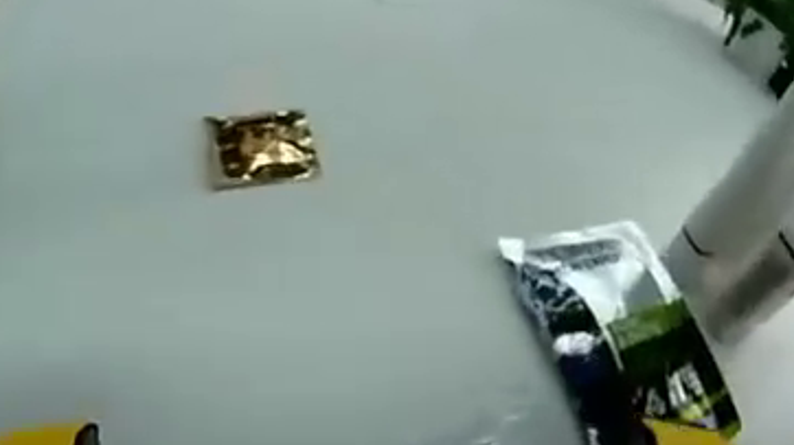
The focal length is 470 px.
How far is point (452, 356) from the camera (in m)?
0.202
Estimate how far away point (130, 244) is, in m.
0.210
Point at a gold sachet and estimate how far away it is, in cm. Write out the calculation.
Position in the image: (262, 147)
Opposite edges: (212, 153), (315, 141)
Size in pixels = √((315 - 212)² + (153 - 141)²) = 104 px
Physical size ≈ 6.2 cm
Distance from the camera = focal length × physical size / size in pixels = 470 × 6.2 / 104 = 28.0 cm
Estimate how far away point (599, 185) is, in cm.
30.6
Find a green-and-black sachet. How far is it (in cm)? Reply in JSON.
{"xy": [619, 336], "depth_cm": 21.7}
